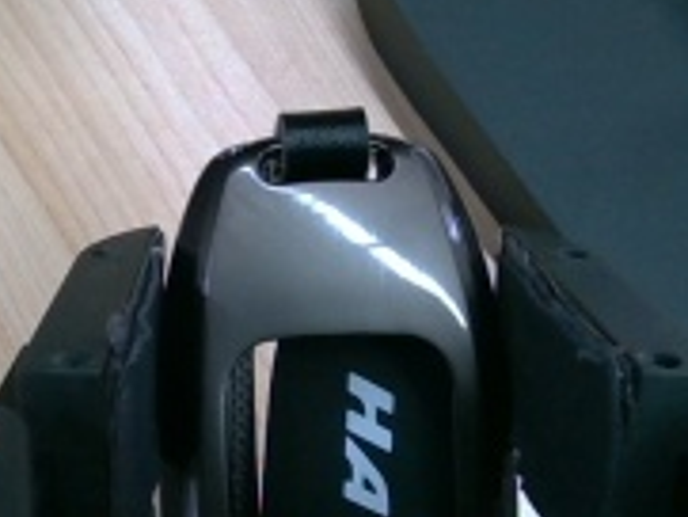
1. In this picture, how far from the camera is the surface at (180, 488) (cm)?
9 centimetres
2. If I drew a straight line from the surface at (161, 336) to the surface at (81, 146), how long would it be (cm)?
16 centimetres
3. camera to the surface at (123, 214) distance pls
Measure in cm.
23 centimetres
